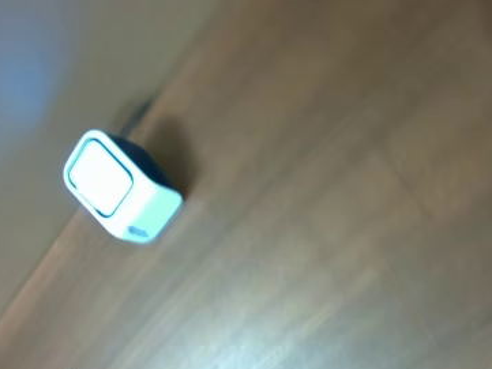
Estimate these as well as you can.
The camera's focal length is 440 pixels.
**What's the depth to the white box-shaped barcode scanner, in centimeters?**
52.7cm.

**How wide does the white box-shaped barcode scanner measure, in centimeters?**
9.9cm.

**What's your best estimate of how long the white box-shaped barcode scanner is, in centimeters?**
14.1cm.

